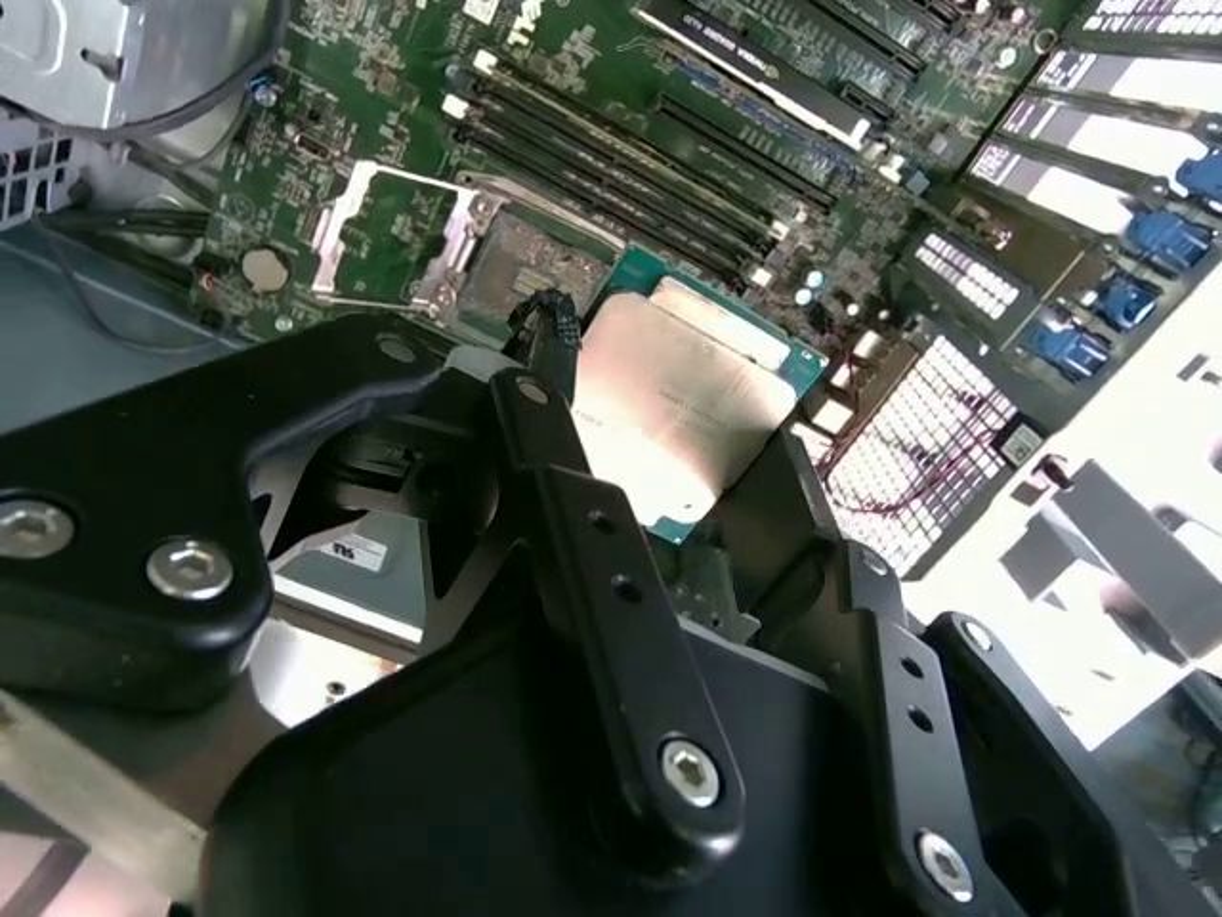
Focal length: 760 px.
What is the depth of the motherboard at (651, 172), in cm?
33.6
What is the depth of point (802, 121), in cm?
25.7
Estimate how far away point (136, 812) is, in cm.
5.9
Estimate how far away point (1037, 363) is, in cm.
25.6
